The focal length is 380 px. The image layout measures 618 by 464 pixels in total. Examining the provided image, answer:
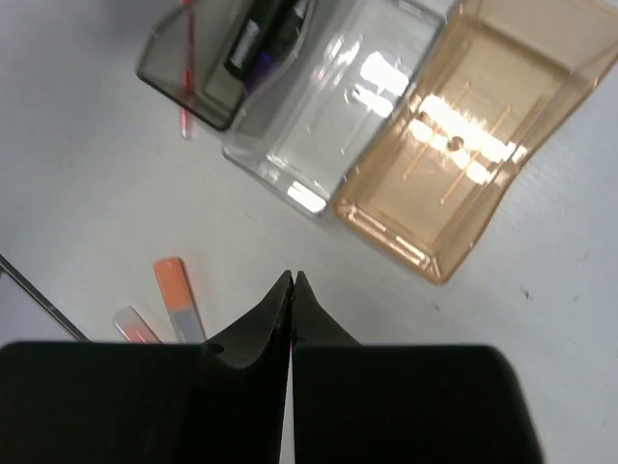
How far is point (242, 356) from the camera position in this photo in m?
0.071

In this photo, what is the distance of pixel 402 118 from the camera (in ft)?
0.894

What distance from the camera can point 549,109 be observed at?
0.247m

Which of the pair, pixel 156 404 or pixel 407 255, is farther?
pixel 407 255

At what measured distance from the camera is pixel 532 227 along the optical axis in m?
0.259

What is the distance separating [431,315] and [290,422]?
0.811 feet

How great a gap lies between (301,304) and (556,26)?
0.850 ft

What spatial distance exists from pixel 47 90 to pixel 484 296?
423mm

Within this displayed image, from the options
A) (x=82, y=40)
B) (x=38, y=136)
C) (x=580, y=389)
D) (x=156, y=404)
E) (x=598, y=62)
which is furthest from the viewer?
(x=38, y=136)

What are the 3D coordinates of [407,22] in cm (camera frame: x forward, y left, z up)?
(26.3, -6.9, 15.1)

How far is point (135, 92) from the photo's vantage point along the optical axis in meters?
0.328

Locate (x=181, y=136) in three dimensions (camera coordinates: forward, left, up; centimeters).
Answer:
(32.1, 10.9, 8.6)

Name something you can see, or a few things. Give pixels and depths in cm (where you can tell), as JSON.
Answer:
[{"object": "clear bin", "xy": [291, 188]}, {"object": "orange-tan bin", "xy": [386, 233], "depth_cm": 28.5}]

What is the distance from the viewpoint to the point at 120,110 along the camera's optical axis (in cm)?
33.4

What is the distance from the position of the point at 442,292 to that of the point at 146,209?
26.1 centimetres

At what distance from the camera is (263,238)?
0.313 meters

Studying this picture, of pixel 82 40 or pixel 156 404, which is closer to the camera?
pixel 156 404

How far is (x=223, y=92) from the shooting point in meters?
0.304
